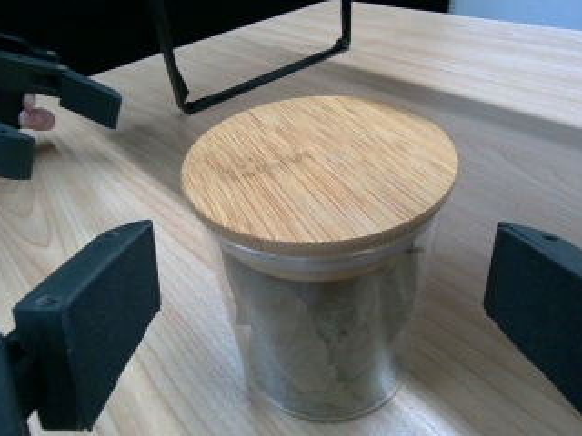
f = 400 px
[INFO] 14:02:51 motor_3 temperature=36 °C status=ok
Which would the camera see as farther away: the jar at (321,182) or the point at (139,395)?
the point at (139,395)
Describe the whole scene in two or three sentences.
A clear jar with a round wooden lid stands on a light wood-grain surface, with something greyish-green inside it. Dark gripper jaws are on either side of it. Behind it are a thin black frame and, at the left, another dark gripper-like part with a bit of a hand showing.
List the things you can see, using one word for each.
Jar, lid, table, gripper, frame, hand
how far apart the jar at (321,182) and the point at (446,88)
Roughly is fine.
~28 cm
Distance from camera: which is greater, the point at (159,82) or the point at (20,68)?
the point at (159,82)
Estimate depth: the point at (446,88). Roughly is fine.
~32 cm
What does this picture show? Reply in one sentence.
It shows a clear jar with a wooden lid on a wood-grain table, between two dark gripper jaws.
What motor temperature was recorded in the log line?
36 °C
